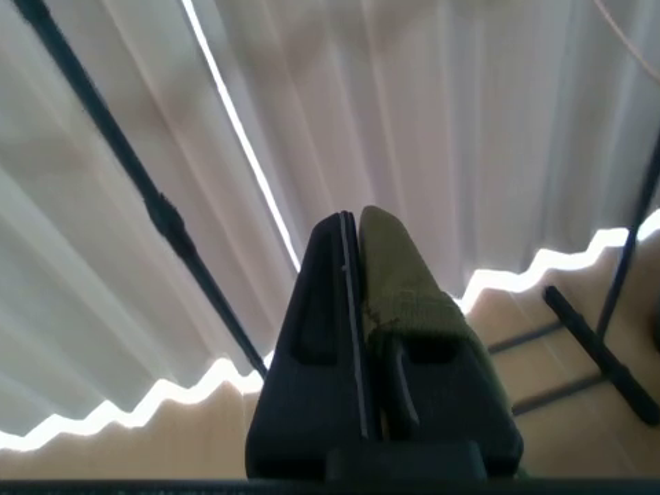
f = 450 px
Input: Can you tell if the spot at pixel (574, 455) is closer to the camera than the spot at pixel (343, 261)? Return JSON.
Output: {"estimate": false}
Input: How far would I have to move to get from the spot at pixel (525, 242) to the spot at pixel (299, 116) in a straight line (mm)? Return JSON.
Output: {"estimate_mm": 681}
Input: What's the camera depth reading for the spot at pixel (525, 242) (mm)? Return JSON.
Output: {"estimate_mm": 1145}
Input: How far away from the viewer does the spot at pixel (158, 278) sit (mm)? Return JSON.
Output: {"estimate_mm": 997}
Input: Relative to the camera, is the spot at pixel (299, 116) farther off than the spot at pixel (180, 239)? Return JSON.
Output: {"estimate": true}
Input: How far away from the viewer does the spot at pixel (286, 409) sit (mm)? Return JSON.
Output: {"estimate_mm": 73}
